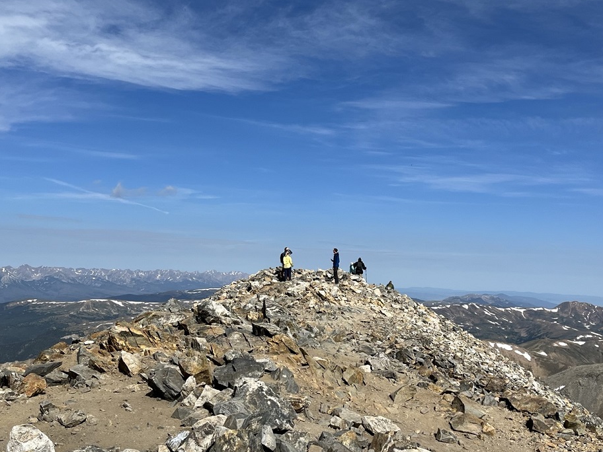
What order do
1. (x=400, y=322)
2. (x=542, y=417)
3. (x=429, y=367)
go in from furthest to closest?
(x=400, y=322)
(x=429, y=367)
(x=542, y=417)

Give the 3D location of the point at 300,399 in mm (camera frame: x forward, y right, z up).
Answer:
(20054, -42, -6531)

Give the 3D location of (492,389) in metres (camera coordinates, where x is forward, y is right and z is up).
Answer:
(26.96, 9.50, -8.27)

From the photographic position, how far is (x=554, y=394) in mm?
35444

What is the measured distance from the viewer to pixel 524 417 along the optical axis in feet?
76.6

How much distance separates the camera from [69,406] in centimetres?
1775

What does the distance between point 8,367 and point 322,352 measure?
13958 mm

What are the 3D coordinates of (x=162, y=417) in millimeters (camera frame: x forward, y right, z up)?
(17243, -4433, -6215)

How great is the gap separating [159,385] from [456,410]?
12.2m

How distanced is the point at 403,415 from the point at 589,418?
13884 mm

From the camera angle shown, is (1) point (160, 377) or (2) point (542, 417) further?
(2) point (542, 417)

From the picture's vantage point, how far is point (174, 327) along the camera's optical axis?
26904 millimetres

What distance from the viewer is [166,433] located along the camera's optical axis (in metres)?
15.9

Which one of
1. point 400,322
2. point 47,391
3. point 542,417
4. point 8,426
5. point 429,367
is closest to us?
point 8,426

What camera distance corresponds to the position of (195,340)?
23.8 meters

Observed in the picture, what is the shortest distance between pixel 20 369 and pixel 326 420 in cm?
1241

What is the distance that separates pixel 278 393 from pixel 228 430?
443cm

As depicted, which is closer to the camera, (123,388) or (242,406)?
(242,406)

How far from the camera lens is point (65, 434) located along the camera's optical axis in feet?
51.3

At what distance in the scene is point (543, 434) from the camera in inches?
854

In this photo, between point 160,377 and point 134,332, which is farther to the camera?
point 134,332

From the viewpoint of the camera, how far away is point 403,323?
118ft

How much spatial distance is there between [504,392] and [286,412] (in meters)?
14.5
